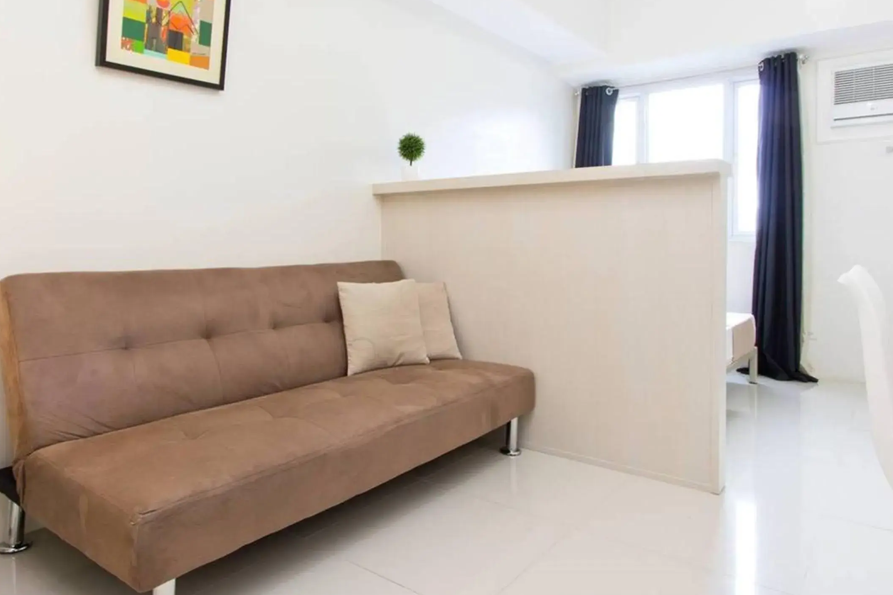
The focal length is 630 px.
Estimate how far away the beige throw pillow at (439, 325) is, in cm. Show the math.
Edge pixels: (430, 281), (445, 359)
Real size ≈ 36.7 cm
Size in pixels = √((445 − 430)² + (359 − 281)²) = 79 px
Depth = focal length × real size / size in pixels = 630 × 36.7 / 79 = 292.7 cm
